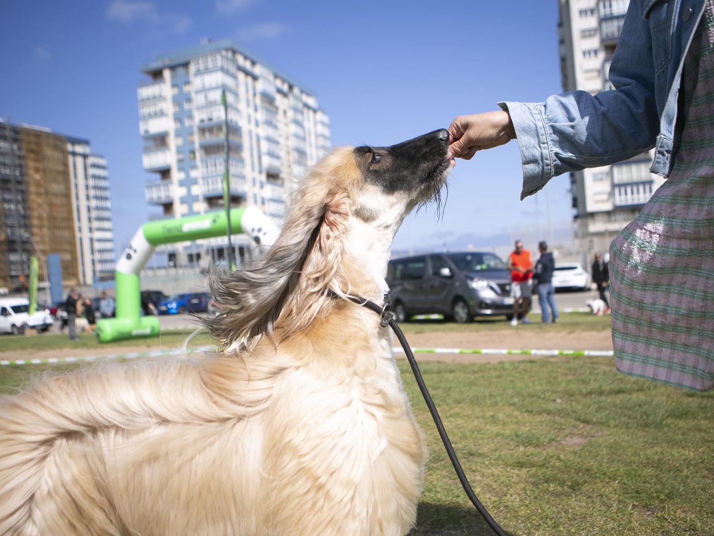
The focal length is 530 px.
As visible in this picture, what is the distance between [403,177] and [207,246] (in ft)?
187

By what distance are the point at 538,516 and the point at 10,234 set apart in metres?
80.7

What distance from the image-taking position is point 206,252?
56.1 meters

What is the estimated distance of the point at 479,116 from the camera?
2.07 metres

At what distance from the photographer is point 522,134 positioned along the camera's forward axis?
72.5 inches

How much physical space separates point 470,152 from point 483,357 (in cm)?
666

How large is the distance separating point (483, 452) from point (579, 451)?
2.24 feet

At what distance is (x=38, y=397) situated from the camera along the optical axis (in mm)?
1919

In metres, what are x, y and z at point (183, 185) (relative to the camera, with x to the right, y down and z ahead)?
(-23.16, -10.98, 72.24)

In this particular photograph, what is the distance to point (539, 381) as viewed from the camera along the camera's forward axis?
6.24 metres

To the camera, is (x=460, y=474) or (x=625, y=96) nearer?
(x=625, y=96)

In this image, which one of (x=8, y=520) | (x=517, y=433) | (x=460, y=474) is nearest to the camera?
(x=8, y=520)

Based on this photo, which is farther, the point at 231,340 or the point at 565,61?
the point at 565,61

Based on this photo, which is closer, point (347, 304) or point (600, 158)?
point (600, 158)

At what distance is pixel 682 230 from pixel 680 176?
0.17 metres

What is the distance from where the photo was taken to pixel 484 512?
78.6 inches

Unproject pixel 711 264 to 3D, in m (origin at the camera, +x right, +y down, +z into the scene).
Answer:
(0.91, -0.01, 1.35)

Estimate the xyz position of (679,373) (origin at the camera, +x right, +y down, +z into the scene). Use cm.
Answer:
(88, 29, 143)

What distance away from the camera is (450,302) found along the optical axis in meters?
14.9

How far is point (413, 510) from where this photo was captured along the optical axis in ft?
6.45

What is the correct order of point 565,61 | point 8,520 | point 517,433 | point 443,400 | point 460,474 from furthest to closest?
point 565,61 → point 443,400 → point 517,433 → point 460,474 → point 8,520

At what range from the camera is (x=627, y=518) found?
9.09 ft

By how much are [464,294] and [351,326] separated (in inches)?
501
